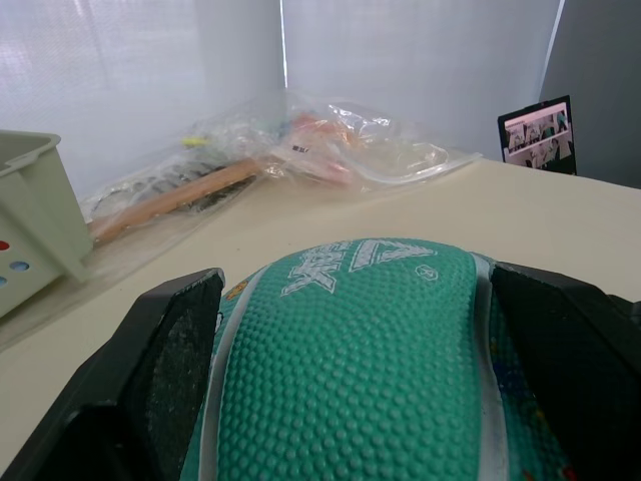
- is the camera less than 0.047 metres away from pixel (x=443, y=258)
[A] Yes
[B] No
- B
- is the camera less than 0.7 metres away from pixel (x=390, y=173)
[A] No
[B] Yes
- B
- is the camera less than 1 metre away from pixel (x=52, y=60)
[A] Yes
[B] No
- A
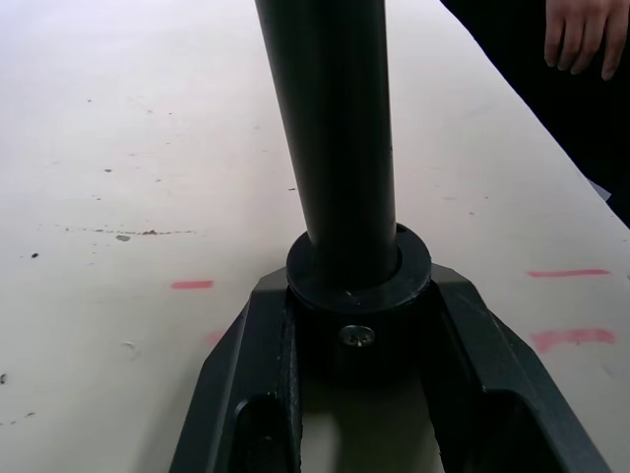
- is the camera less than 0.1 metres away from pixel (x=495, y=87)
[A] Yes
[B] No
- B
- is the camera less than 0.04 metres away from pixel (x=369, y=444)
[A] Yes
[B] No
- B
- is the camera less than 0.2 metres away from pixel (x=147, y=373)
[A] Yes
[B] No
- A
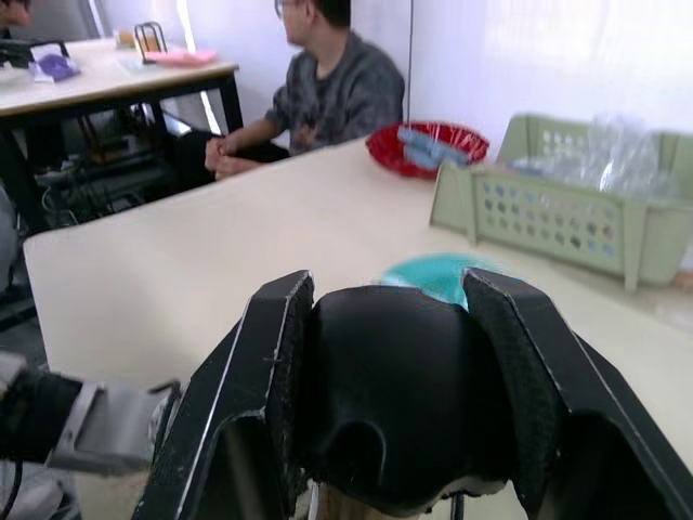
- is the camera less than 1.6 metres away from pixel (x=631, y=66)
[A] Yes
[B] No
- A
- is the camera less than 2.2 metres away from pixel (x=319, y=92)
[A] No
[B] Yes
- B
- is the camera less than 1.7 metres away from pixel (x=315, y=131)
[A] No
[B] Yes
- B
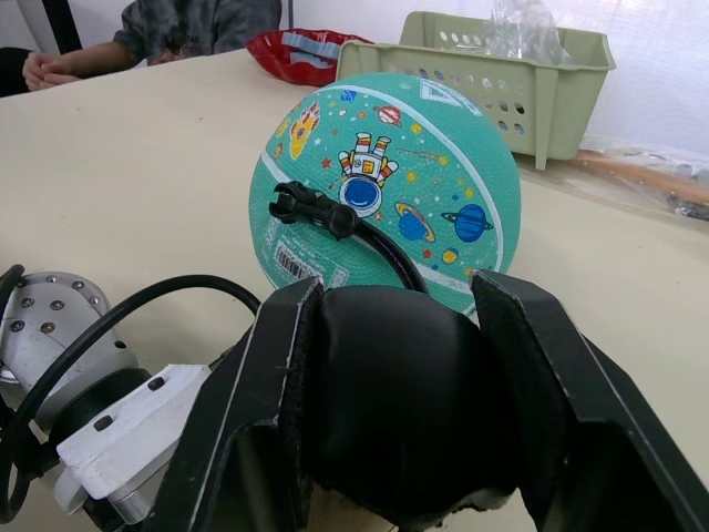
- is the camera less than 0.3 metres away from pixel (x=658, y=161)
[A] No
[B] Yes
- A
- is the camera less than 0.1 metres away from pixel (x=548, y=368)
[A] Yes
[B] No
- A
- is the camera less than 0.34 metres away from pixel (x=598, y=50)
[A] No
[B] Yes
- A
